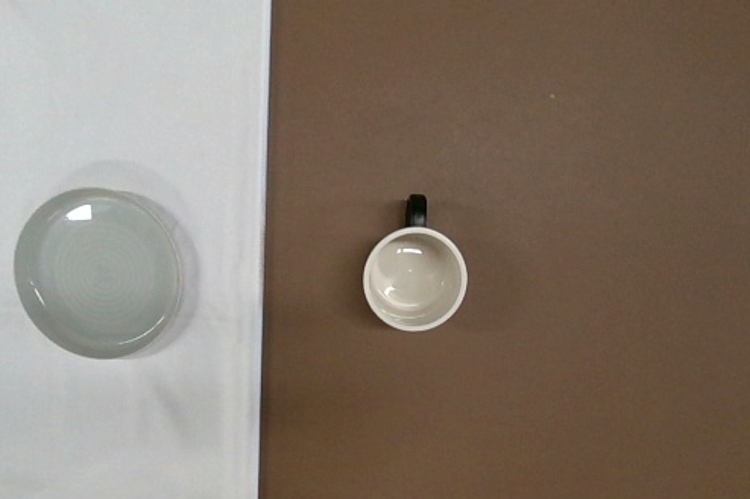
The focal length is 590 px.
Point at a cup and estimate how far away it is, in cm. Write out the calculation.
Location: (416, 276)
Edge pixels: (380, 242), (462, 299)
Apparent size = √((462 − 380)² + (299 − 242)²) = 100 px
True size ≈ 10.2 cm
Distance from the camera = focal length × true size / apparent size = 590 × 10.2 / 100 = 60.2 cm
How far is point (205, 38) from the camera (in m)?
0.583
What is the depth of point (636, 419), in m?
0.624
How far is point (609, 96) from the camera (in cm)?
56.7
